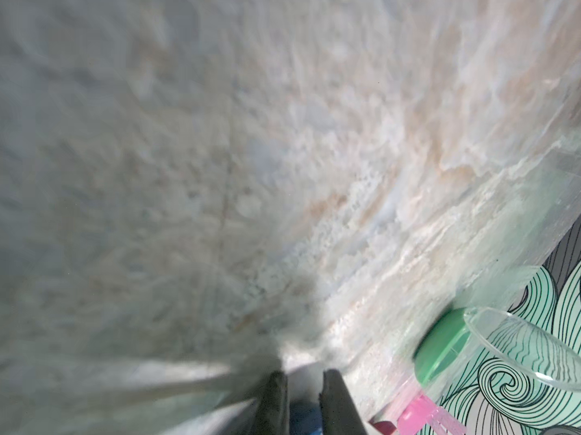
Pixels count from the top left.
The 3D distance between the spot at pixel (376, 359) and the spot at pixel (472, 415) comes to 75.1 centimetres.
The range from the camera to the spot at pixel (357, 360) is 14.0 centimetres.
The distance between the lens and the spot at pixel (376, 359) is 16.0 centimetres.
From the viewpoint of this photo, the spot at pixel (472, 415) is 65.5 centimetres away.
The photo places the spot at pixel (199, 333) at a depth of 6.6 centimetres.
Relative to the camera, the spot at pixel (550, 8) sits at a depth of 8.8 centimetres.
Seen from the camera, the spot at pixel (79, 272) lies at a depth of 4.6 centimetres.
